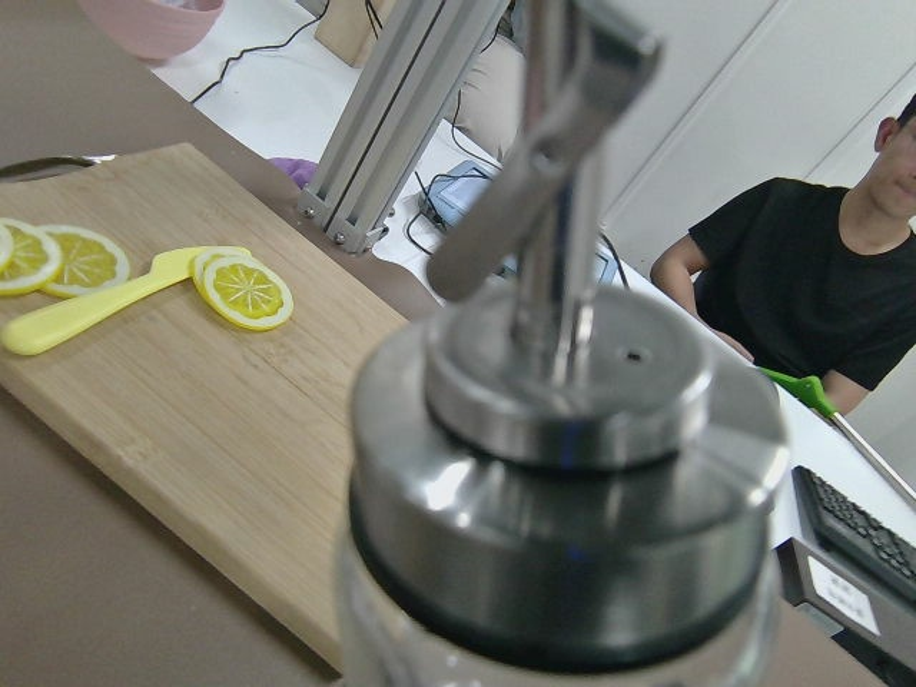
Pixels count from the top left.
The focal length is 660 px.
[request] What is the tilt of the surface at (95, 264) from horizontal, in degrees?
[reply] about 2°
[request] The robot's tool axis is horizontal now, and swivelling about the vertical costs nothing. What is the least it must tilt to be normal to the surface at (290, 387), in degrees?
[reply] about 87°
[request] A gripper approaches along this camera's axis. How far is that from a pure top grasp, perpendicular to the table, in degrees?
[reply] about 55°
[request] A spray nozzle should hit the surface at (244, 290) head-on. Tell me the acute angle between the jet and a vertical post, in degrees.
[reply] about 9°
